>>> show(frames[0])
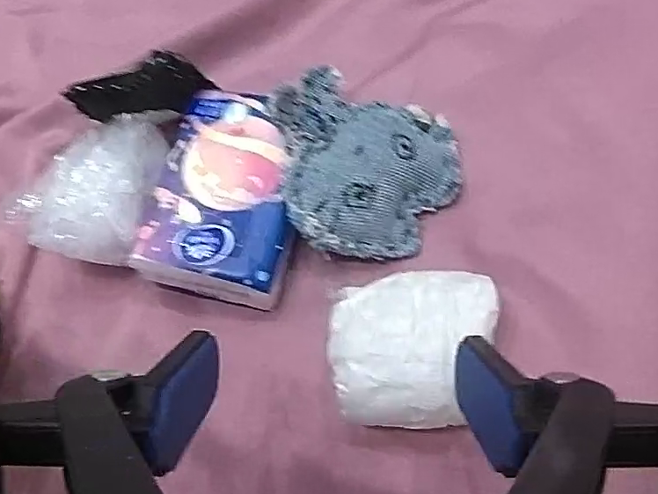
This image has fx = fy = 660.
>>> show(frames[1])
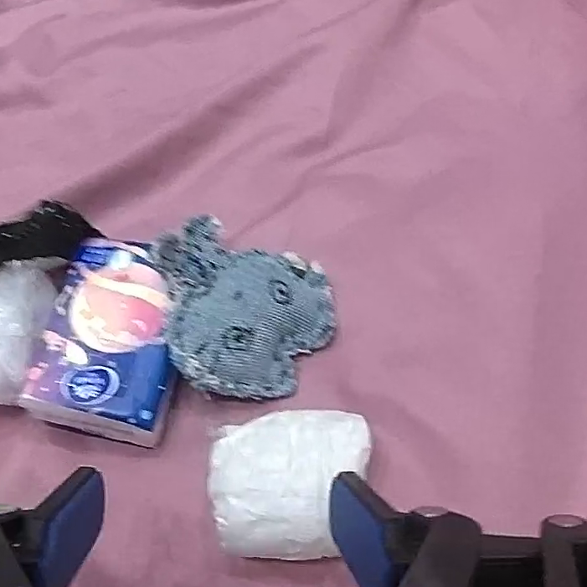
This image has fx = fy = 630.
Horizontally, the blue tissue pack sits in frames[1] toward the left.
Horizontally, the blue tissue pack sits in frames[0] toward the left.
